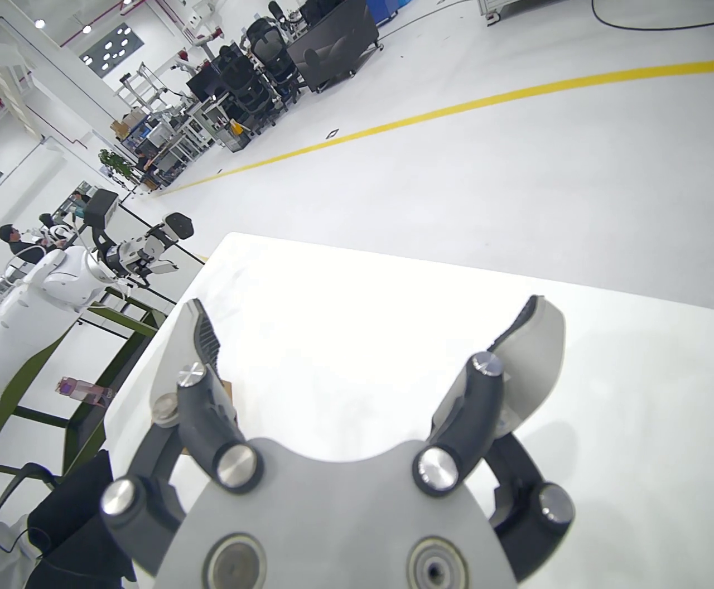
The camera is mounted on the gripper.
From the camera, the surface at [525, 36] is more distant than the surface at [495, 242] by 2.4 ft.
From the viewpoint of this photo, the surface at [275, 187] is 8.3 ft away.
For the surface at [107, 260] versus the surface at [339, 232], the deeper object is the surface at [339, 232].
